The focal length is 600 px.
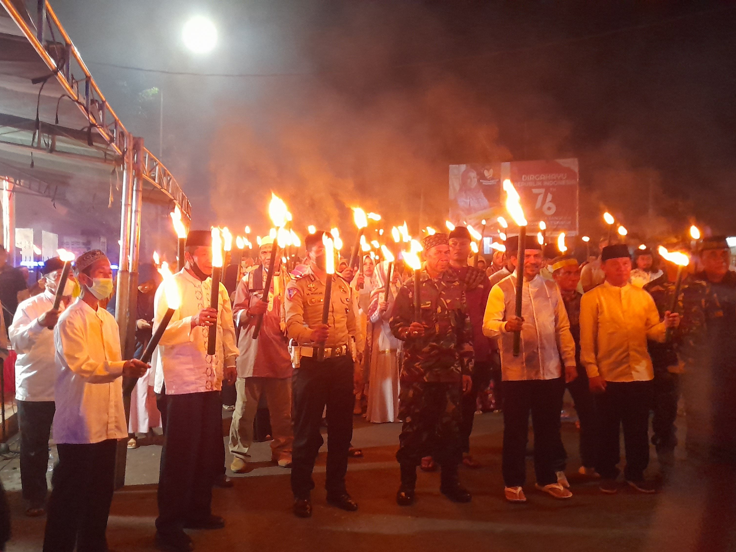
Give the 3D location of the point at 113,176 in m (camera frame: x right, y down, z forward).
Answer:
(-4.57, -1.79, 10.70)

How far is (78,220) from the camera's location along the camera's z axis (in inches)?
763

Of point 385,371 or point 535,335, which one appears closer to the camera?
point 535,335

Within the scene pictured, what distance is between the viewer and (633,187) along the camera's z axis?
22.3 m

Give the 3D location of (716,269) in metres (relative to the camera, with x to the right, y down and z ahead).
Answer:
(3.43, -0.07, 6.03)

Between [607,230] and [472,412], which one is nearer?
[472,412]

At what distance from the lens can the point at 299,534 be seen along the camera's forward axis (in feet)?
15.5

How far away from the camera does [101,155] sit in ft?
33.8

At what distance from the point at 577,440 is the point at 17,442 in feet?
23.4

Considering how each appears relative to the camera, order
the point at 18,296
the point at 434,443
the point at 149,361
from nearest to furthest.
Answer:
the point at 149,361
the point at 434,443
the point at 18,296

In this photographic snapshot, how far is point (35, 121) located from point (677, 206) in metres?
20.1

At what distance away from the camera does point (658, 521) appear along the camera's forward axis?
5.01 meters

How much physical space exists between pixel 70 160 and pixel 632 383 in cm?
1013

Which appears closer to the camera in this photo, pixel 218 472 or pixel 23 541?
pixel 23 541

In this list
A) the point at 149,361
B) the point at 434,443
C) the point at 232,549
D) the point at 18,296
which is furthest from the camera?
the point at 18,296

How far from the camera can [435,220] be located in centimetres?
2395

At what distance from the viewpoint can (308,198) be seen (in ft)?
76.1

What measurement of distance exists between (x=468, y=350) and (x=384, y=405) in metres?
3.69

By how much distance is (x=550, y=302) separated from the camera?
18.5 feet

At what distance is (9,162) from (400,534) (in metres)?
11.5

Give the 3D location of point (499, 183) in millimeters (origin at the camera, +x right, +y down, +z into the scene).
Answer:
(4418, -3114, 20375)

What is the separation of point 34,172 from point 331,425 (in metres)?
11.0

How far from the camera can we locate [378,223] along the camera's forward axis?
10579mm
